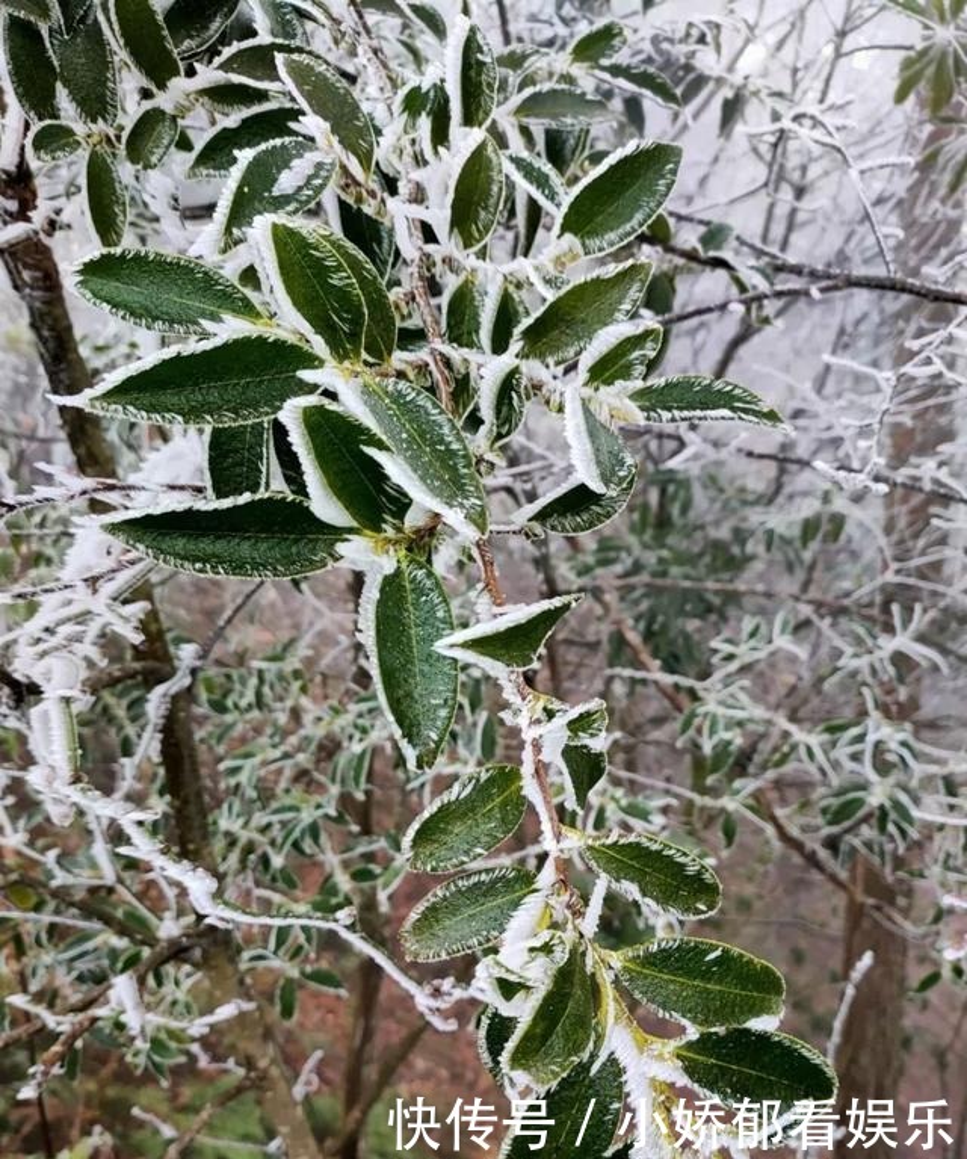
distance from pixel (127,274) to the green leaf with white edge at (233,537) is roughly 0.076 metres
The green leaf with white edge at (233,537) is at a depth of 0.340 metres.
Pixel (491,890) lies at roughly 0.355 metres from the camera.
The estimated distance from pixel (348,491) to pixel (491,890) is 0.113 metres.
Pixel (348,491) has a depth from the camera of 0.332 metres.
Relative to the camera, pixel (127,274) sits at a depth of 0.351 metres.
